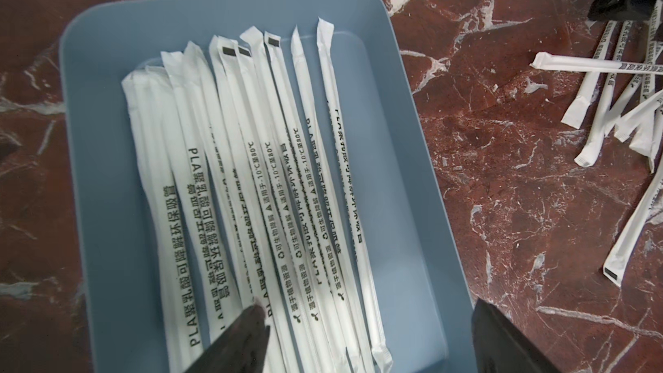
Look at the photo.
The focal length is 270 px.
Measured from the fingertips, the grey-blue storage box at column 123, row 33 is 20.4 cm away.
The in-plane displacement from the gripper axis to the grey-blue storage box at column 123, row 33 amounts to 14.8 cm left and 7.8 cm up.
